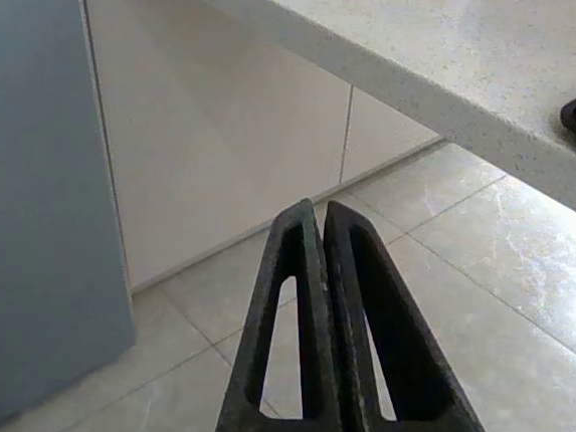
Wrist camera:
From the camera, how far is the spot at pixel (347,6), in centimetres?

approximately 59.7 centimetres

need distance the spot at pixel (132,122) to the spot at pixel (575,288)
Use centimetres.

approximately 98.6 centimetres

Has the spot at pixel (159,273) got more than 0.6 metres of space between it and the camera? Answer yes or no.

yes

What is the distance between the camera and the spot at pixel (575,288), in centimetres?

approximately 140.5 centimetres

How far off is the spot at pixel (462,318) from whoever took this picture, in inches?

approximately 52.9 inches

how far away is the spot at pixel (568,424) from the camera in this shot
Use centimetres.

approximately 118.2 centimetres

